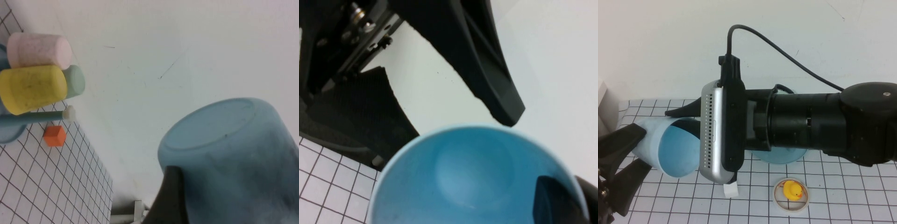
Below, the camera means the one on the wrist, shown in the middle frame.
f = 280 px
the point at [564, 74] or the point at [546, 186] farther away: the point at [564, 74]
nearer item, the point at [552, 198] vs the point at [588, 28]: the point at [552, 198]
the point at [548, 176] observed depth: 109 millimeters
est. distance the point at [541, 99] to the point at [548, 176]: 485 millimeters
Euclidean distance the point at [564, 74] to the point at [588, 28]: 98 millimeters
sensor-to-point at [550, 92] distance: 563 millimeters
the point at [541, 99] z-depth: 565 millimeters
